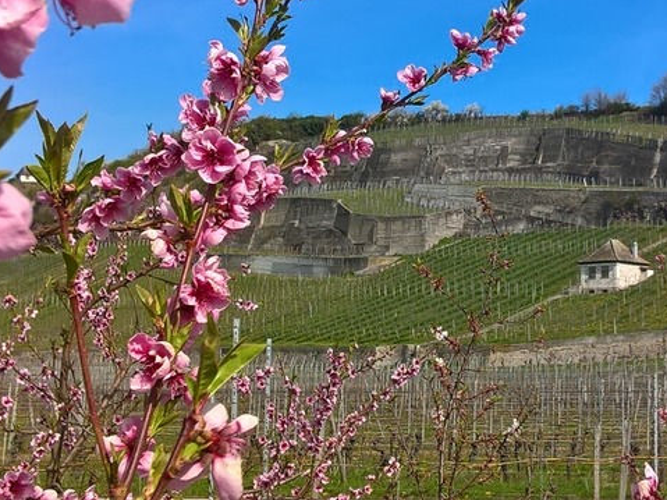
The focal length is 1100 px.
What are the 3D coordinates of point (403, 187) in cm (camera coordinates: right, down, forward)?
(481, -432, 7586)

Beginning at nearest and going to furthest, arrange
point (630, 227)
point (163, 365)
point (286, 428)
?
point (163, 365), point (286, 428), point (630, 227)

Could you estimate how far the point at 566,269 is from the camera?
49.8 metres

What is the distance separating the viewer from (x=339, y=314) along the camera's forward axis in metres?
44.7

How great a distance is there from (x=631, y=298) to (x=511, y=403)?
16395 mm

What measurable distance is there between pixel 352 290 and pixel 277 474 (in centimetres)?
4369

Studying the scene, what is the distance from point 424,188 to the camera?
71.7 metres

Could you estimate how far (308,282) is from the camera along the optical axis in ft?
176

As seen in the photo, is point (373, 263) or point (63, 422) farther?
point (373, 263)

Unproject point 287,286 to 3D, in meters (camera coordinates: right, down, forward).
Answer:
(-2.14, 1.69, 52.38)

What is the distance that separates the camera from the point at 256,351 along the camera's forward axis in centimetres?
132

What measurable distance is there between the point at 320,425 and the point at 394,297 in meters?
38.4

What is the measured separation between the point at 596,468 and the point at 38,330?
2895 cm

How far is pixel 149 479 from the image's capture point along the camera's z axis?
1.42m

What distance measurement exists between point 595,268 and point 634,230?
34.4ft

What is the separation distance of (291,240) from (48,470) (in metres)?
61.5

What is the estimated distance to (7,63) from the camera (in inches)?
26.9

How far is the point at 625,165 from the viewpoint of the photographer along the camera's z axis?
72.6 metres

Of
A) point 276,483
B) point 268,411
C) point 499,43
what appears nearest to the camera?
point 499,43

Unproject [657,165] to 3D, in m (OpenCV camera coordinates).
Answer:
(21.06, -5.50, 70.60)

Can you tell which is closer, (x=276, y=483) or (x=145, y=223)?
(x=145, y=223)

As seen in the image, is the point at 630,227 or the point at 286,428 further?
the point at 630,227

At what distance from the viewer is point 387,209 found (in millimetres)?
69311
